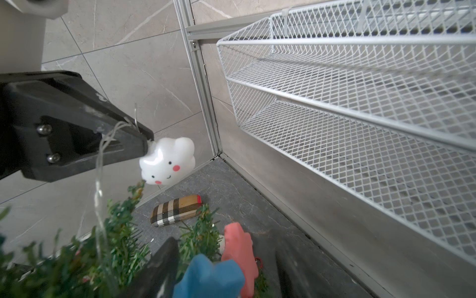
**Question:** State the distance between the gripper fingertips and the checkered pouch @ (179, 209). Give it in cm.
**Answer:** 43.4

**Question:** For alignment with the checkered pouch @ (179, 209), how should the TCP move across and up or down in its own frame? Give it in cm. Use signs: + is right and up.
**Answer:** (-15.0, -27.6)

